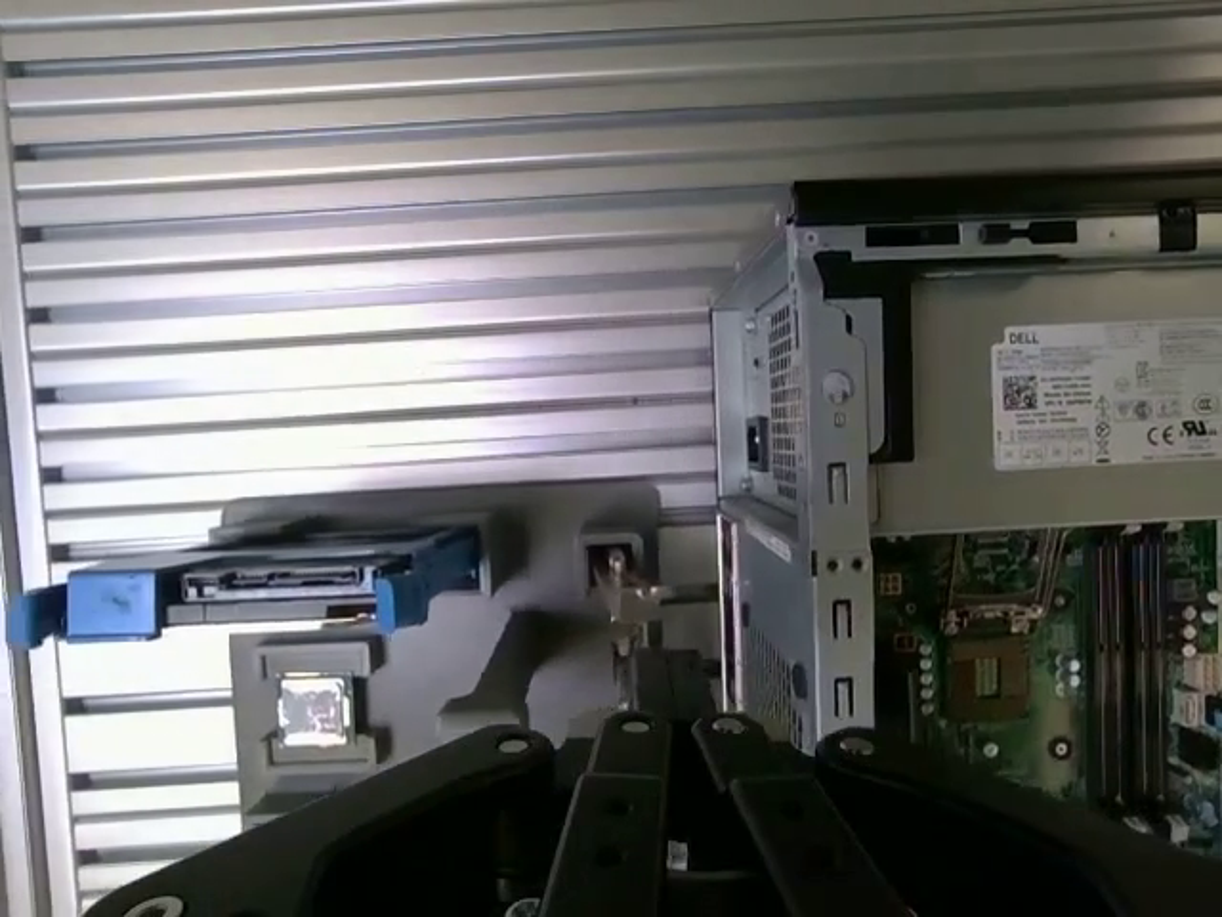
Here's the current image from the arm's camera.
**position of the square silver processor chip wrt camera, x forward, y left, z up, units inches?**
(14.3, 5.7, -4.5)

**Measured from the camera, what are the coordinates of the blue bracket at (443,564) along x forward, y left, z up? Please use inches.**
(11.2, 2.5, -1.4)

